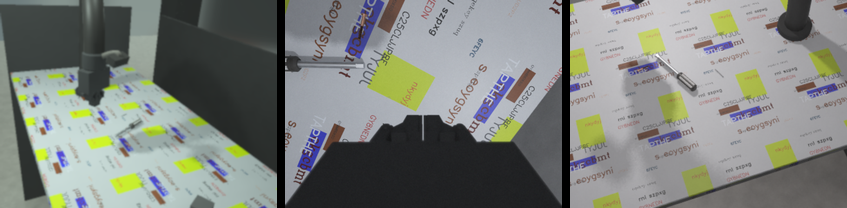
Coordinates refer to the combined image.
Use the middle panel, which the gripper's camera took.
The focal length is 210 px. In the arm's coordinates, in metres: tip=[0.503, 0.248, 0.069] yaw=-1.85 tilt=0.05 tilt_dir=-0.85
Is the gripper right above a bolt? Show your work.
Bolt: at (362, 25)
Going straight down, the gripper lands at: (420, 83)
Offset right in the image ≈ -0.071 m
Offset up in the image ≈ 0.074 m
Image right, in the arm's axes = (cos(yaw), sin(yaw)) = (cos(-1.85), sin(-1.85)) = (-0.276, -0.961)
Image up, in the arm's axes = (-sin(yaw), cos(yaw)) = (0.961, -0.276)
Move = offset right × image right + offset up × image up = -0.071 × (-0.276, -0.961) + 0.074 × (0.961, -0.276) = (0.091, 0.048) m
Target = tip + move = (0.503, 0.248) + (0.091, 0.048) = (0.594, 0.296) m
Distance to move = √(0.091² + 0.048²) = 0.103 m
Lined up (within 0.02 m)? 0.103 ≥ 0.02, so no
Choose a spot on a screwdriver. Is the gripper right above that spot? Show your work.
Screwdriver: at (298, 64)
Going straight down, the gripper lands at: (420, 83)
Offset right in the image ≈ -0.152 m
Offset up in the image ≈ 0.029 m
Image right, in the arm's axes = (cos(yaw), sin(yaw)) = (cos(-1.85), sin(-1.85)) = (-0.276, -0.961)
Image up, in the arm's axes = (-sin(yaw), cos(yaw)) = (0.961, -0.276)
Move = offset right × image right + offset up × image up = -0.152 × (-0.276, -0.961) + 0.029 × (0.961, -0.276) = (0.070, 0.138) m
Target = tip + move = (0.503, 0.248) + (0.070, 0.138) = (0.573, 0.386) m
Distance to move = √(0.070² + 0.138²) = 0.155 m
Lined up (within 0.02 m)? 0.155 ≥ 0.02, so no
